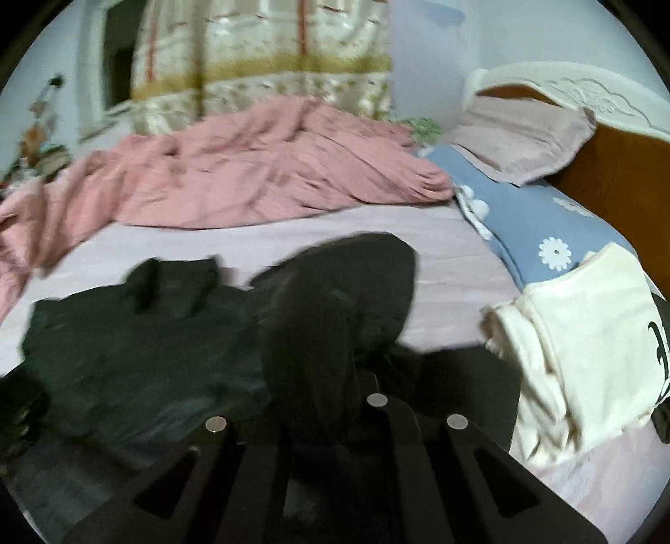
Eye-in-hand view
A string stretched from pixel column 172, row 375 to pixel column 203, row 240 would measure 27.9 cm.
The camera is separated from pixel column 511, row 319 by 19.9 cm.
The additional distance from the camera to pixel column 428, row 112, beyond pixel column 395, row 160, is 53.1 cm.
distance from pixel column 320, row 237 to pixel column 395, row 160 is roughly 22.3 cm
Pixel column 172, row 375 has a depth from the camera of 19.8 cm.
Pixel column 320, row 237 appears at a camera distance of 40.9 cm.
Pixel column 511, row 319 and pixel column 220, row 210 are 46.4 cm apart.
